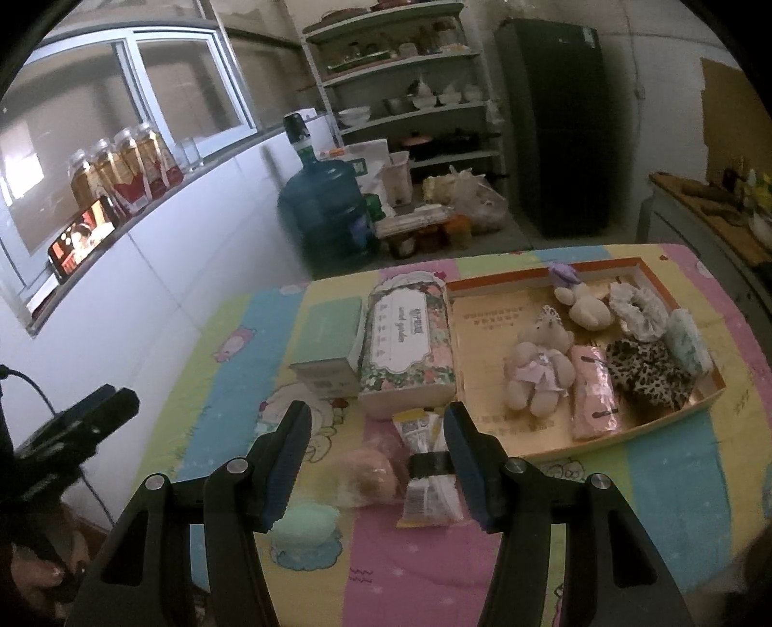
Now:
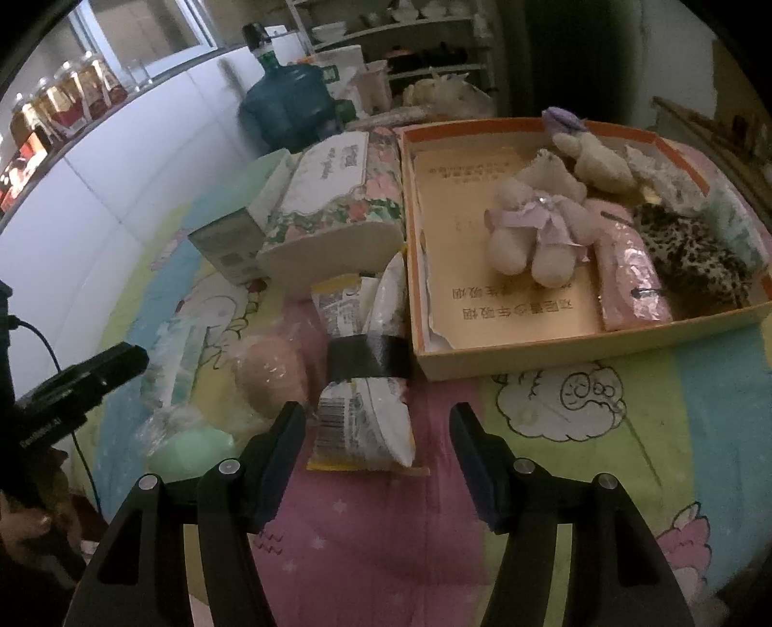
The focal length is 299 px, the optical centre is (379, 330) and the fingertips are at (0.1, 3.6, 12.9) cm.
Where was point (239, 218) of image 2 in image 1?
[338, 362]
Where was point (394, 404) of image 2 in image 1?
[451, 488]
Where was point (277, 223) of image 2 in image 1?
[372, 374]
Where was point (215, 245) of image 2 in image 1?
[312, 373]
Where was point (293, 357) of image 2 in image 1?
[388, 463]
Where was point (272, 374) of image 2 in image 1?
[378, 474]
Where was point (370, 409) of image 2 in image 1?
[440, 492]
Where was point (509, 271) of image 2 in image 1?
[517, 407]
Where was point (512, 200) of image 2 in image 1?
[522, 359]
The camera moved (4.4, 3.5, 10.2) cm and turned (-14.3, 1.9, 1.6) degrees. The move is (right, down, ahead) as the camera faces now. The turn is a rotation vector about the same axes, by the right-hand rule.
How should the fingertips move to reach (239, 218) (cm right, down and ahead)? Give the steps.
In image 1: (338, 362)
Lens distortion: too large to triangulate
Depth by eye ≈ 16.9 cm
Right of the camera ≈ -9.1 cm
Down from the camera ≈ -7.3 cm
Offset = (right, down, depth) - fingertips = (-9.1, -7.3, 16.9) - (0.1, 3.6, 12.9) = (-9.2, -10.9, 4.0) cm
Would closing now pinch that exact spot? no
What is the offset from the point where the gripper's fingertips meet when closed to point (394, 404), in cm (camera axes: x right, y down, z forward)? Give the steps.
In image 1: (451, 488)
Lens distortion: too large to triangulate
Depth by eye ≈ 12.1 cm
Right of the camera = (x - centre x) * depth / focal length = (394 - 379) * 12.1 / 299 = 0.6 cm
Down from the camera = (y - centre y) * depth / focal length = (404 - 330) * 12.1 / 299 = 3.0 cm
Offset = (right, down, depth) - fingertips = (0.6, 3.0, 12.1) - (0.1, 3.6, 12.9) = (0.5, -0.6, -0.8) cm
Would closing now pinch that exact spot? yes
